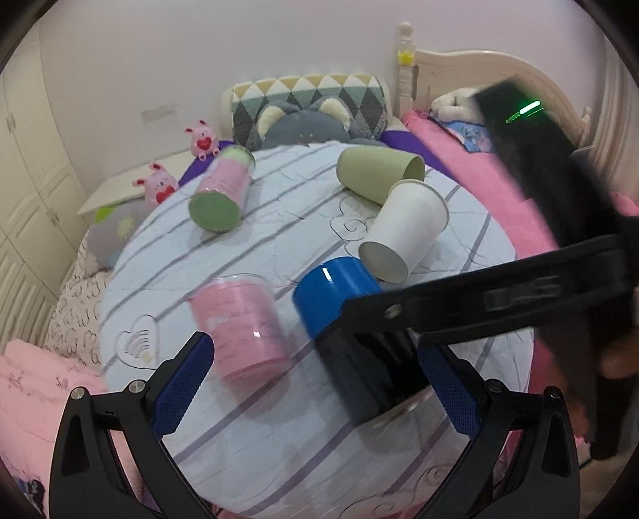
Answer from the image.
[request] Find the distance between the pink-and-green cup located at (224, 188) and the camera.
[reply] Its depth is about 26.6 centimetres.
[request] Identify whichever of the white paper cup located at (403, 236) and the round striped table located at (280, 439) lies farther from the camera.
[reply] The white paper cup is further.
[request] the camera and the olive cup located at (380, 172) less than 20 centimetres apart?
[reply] nope
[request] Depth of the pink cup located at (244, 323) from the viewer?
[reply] The depth is 15.5 centimetres.
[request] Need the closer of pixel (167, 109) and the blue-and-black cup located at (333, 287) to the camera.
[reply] The blue-and-black cup located at (333, 287) is nearer the lens.
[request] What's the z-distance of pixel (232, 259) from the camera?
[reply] Maybe 26.4 centimetres.
